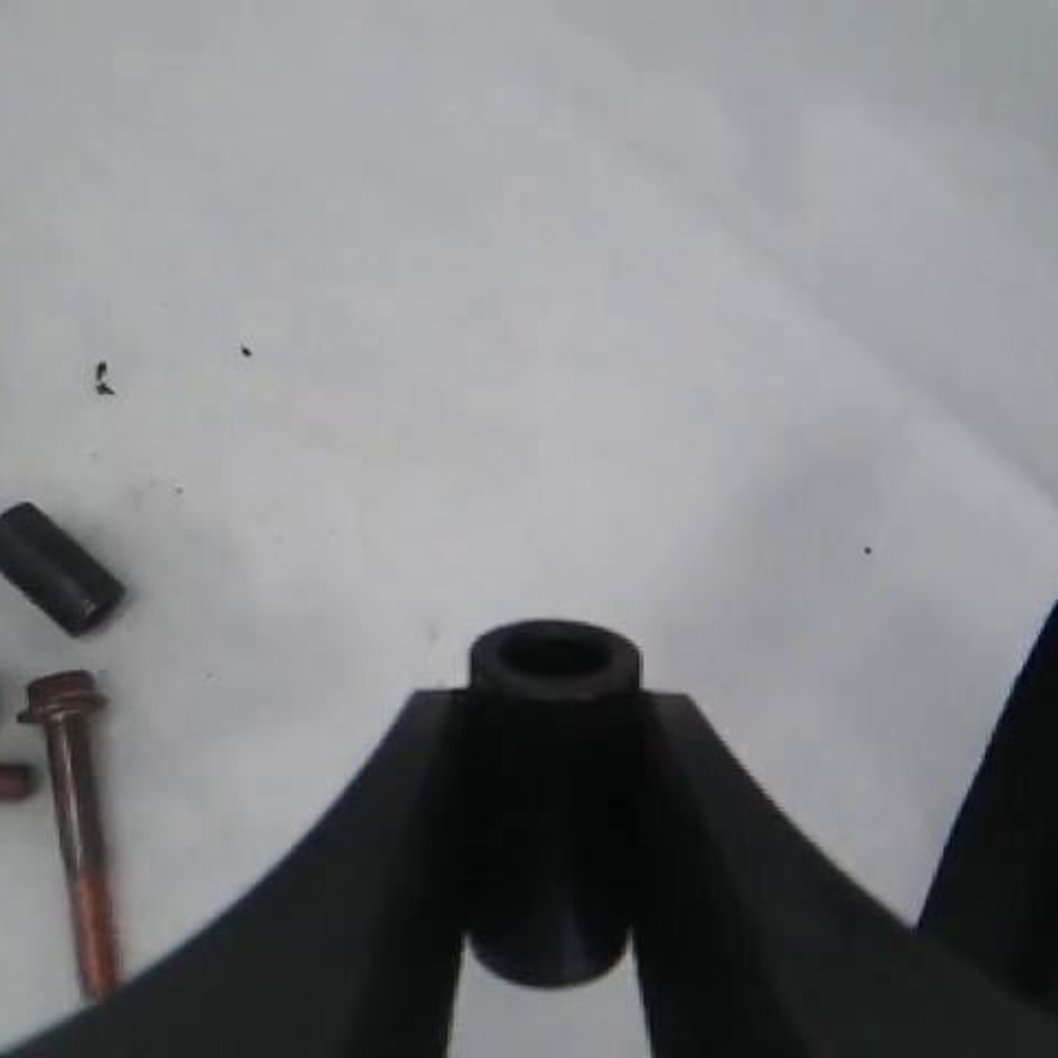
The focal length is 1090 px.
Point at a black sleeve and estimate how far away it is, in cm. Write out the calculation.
Location: (552, 862)
Endpoints: (552, 622), (552, 988)
Apparent span = 988 - 622 = 366 px
Physical span ≈ 3.6 cm
Distance = focal length * physical span / apparent span = 1090 * 3.6 / 366 = 10.7 cm
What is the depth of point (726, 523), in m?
0.35
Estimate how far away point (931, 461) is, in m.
0.39
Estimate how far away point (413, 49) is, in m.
0.39
